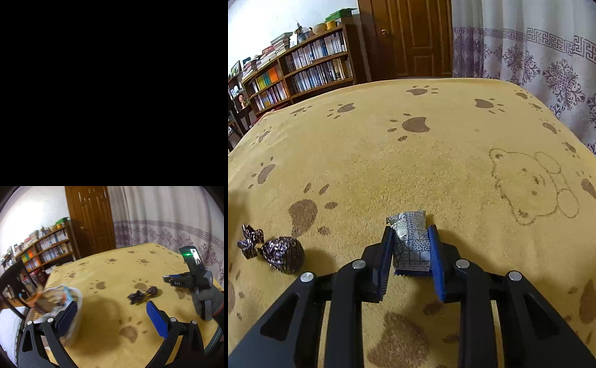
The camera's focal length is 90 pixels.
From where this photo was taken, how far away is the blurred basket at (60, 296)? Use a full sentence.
From where the picture was taken, the blurred basket at (60, 296) is about 22.4 cm away.

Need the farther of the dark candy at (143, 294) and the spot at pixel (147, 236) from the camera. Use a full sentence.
Seen from the camera, of the dark candy at (143, 294) and the spot at pixel (147, 236) the further one is the spot at pixel (147, 236).

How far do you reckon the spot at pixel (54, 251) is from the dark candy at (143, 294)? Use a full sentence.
The segment joining the spot at pixel (54, 251) and the dark candy at (143, 294) has a length of 176.6 cm.

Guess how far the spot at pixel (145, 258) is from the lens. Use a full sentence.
The camera's distance to the spot at pixel (145, 258) comes out to 42.6 cm.

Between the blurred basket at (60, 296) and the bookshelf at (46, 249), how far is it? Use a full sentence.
The distance from the bookshelf at (46, 249) to the blurred basket at (60, 296) is 165.5 cm.

